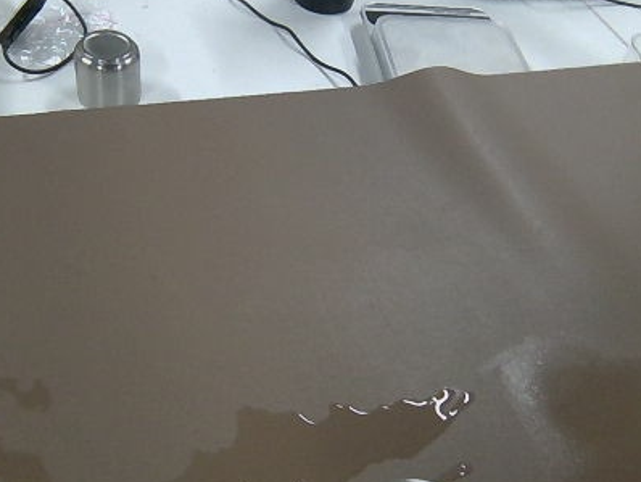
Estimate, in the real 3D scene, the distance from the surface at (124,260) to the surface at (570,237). 29.8 cm or so.
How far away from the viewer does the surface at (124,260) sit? The camera is 43.9 cm from the surface at (124,260).
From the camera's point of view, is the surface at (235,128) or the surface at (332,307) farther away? The surface at (235,128), it's more distant.
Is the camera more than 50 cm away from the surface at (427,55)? Yes.
